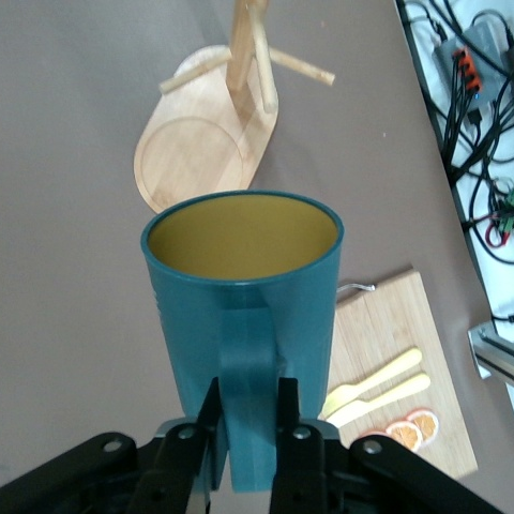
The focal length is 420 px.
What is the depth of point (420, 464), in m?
0.10
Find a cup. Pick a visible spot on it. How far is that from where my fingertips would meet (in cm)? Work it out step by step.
Where the fingertips would meet: at (253, 418), depth ~ 16.4 cm
Cup: at (241, 261), depth ~ 21.2 cm
Ahead = object depth - fingertip depth = 21.2 - 16.4 = 4.8 cm
Right of the fingertips ~ -0.9 cm
Down from the fingertips ~ -6.2 cm
Total distance = sqrt(ahead**2 + right**2 + down**2) = sqrt(4.8**2 + (-0.9)**2 + (-6.2)**2) = 7.9 cm
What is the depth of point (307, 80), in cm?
51.3
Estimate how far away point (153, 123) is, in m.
0.48
